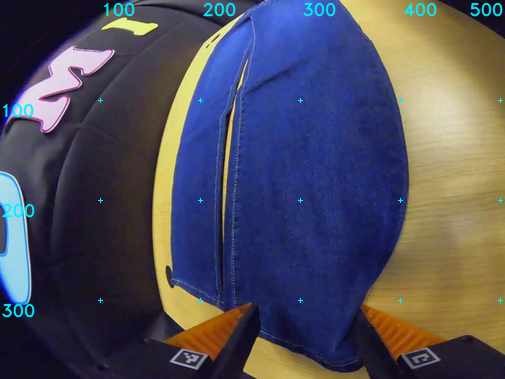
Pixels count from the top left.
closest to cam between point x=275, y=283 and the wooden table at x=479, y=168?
Comparing point x=275, y=283 with the wooden table at x=479, y=168, the nearer to the camera is the wooden table at x=479, y=168.

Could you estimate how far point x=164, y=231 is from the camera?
The picture puts point x=164, y=231 at a depth of 42.0 cm.

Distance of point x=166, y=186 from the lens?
The picture puts point x=166, y=186 at a depth of 44.1 cm.

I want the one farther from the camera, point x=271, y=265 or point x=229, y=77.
Seen from the camera, of point x=271, y=265 and point x=229, y=77 the further one is point x=229, y=77.

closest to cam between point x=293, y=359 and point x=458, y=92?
Comparing point x=293, y=359 with point x=458, y=92, the nearer to the camera is point x=458, y=92.

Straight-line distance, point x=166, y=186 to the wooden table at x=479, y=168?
The straight-line distance between point x=166, y=186 and the wooden table at x=479, y=168 is 48.9 cm.

